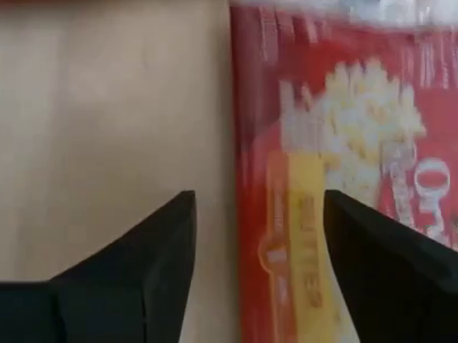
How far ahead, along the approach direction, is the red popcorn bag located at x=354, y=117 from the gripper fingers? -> Something like 24 mm.
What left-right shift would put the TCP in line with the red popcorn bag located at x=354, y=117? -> Maybe 32 mm right.
